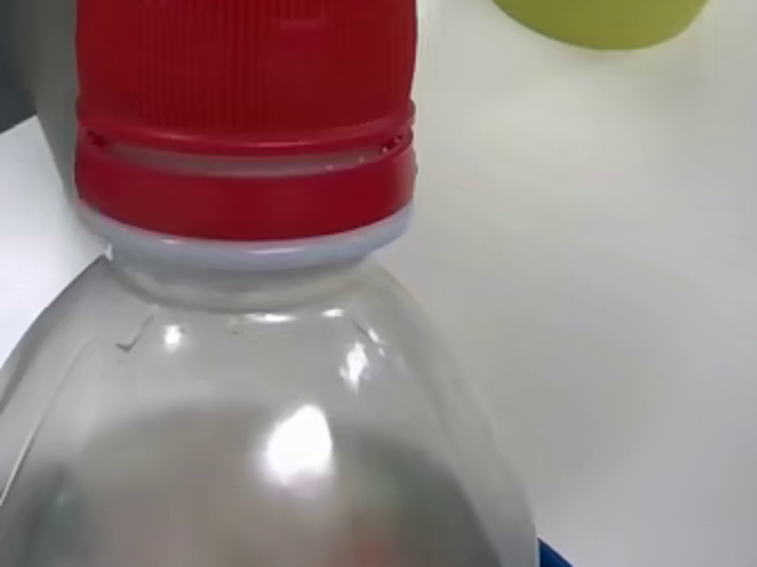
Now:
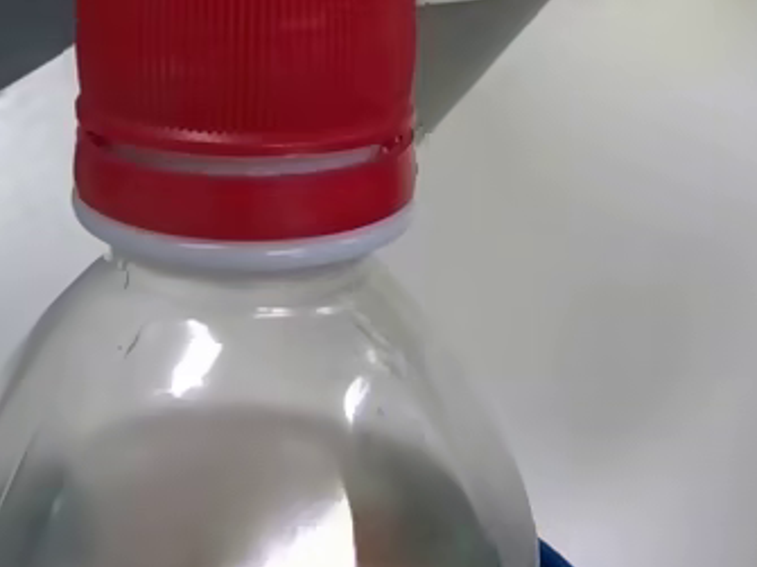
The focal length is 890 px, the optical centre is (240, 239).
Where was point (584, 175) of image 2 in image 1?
[481, 252]
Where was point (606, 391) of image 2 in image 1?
[514, 462]
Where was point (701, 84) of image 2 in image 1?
[595, 172]
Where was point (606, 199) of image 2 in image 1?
[505, 275]
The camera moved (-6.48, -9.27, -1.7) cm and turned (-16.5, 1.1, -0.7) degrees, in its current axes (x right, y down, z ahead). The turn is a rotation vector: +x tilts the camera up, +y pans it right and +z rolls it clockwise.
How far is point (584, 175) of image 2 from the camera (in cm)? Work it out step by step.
Match in image 1: (481, 252)
Lens distortion: small
Without the rotation = (481, 252) rotated by (16.5, -1.1, 0.7) degrees = (473, -7)
Disparity in y = -7 - 175 = -182 px
Pixels from centre = -7 - 239 = -246 px
Depth = (focal length * move down - pixels from centre * move ahead) / disparity = (890 * (-9.27) - (-246) * (-1.7)) / (-182) = (-8250.3 - 418.2) / (-182) = -8668.5 / (-182) = 47.6 cm
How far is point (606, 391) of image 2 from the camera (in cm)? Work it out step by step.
Match in image 1: (514, 462)
Lens distortion: small
Without the rotation = (514, 462) rotated by (16.5, -1.1, 0.7) degrees = (486, 204)
Disparity in y = 204 - 391 = -187 px
Pixels from centre = 204 - 239 = -35 px
Depth = (focal length * move down - pixels from centre * move ahead) / disparity = (890 * (-9.27) - (-35) * (-1.7)) / (-187) = (-8250.3 - 59.5) / (-187) = -8309.8 / (-187) = 44.4 cm
